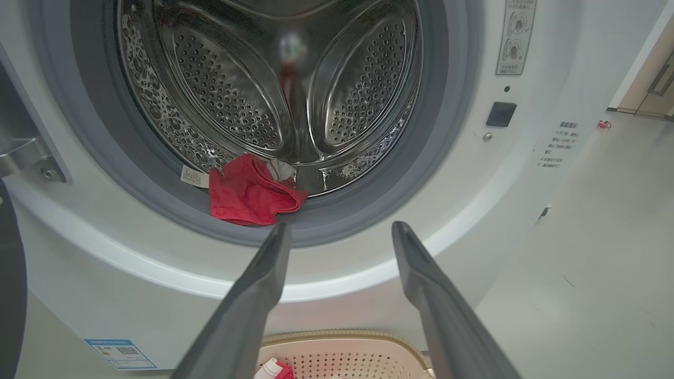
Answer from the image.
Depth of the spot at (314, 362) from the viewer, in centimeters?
Looks like 40 centimeters.
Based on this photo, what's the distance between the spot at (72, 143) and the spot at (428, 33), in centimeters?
The distance is about 31 centimeters.
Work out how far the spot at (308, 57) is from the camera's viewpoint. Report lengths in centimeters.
Looks like 49 centimeters.
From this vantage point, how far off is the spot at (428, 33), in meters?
It's roughly 0.20 meters from the lens.
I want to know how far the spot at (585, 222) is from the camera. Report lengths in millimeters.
I'd estimate 913 millimeters.
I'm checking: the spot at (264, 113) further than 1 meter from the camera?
no
